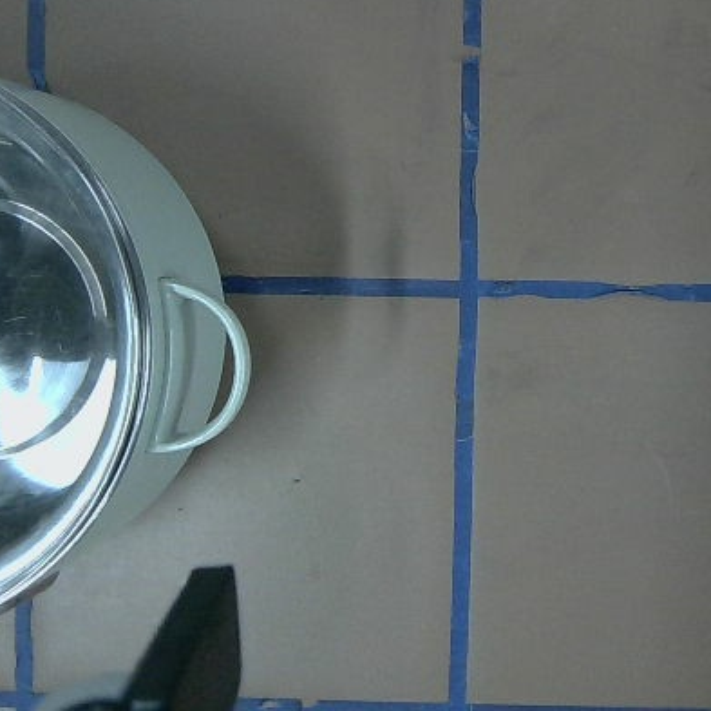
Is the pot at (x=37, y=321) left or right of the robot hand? From what I can see, left.
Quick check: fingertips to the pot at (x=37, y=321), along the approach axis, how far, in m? I'd say 0.267 meters.
